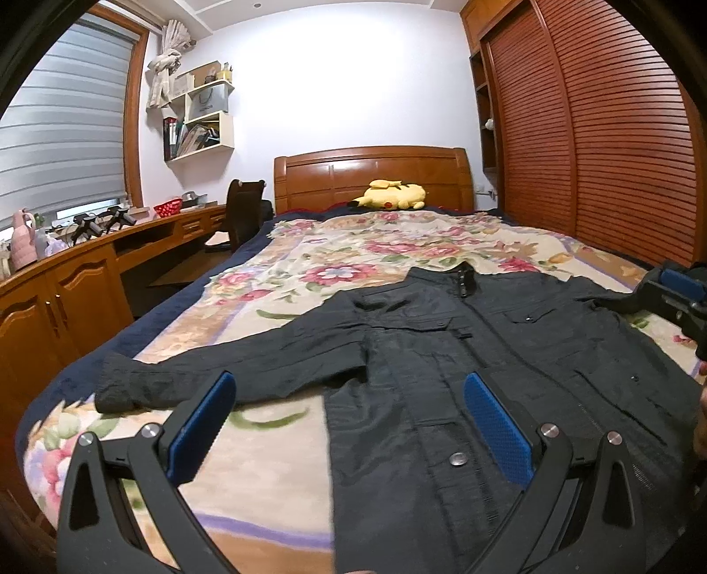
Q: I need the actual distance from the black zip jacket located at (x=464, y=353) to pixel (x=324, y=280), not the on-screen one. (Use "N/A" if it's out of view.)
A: 42.8 cm
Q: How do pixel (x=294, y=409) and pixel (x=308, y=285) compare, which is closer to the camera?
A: Pixel (x=294, y=409)
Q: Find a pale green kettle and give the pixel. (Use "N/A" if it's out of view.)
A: N/A
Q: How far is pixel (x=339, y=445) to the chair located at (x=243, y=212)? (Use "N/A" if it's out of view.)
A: 131.7 cm
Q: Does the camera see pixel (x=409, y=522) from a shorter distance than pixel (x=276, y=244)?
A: Yes
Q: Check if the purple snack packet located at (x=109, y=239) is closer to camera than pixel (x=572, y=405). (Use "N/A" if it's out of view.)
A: N/A
